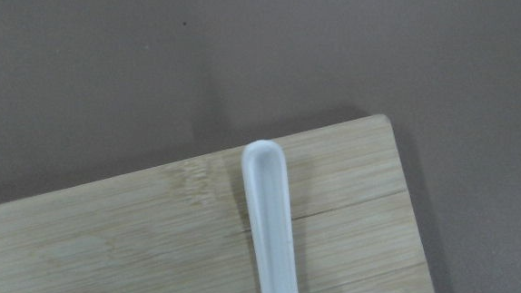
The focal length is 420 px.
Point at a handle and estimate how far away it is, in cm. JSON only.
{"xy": [273, 240], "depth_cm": 16.5}
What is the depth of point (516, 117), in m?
0.200
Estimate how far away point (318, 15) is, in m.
0.195
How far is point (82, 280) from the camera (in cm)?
16.4
